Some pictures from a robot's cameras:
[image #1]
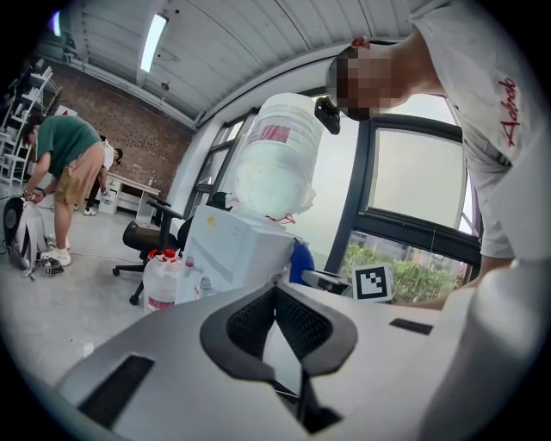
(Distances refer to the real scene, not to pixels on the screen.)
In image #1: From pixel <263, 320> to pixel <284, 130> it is 16 inches.
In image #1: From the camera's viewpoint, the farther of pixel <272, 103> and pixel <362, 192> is pixel <362, 192>.
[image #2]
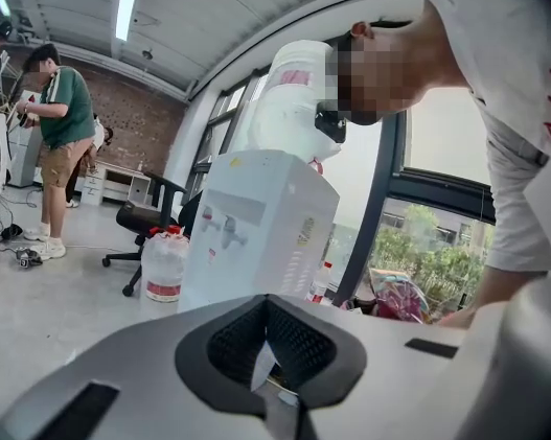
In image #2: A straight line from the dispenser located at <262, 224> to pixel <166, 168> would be 138 inches long.
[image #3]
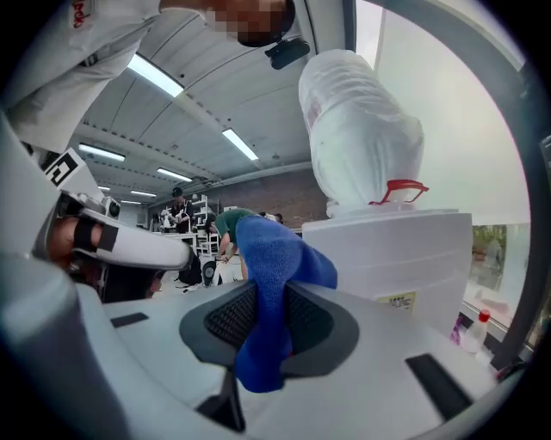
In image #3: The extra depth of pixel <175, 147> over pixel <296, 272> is 83 inches.
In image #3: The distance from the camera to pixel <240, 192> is 167 inches.
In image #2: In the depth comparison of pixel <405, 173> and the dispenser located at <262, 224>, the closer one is the dispenser located at <262, 224>.
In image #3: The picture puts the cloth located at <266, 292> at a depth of 4 inches.
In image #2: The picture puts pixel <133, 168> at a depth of 95 inches.
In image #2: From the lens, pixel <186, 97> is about 100 inches away.
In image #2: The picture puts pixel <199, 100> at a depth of 88 inches.
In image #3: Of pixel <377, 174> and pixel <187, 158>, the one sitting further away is pixel <187, 158>.
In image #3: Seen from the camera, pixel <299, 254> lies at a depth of 4 inches.
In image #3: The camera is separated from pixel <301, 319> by 3 inches.
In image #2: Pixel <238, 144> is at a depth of 69 inches.
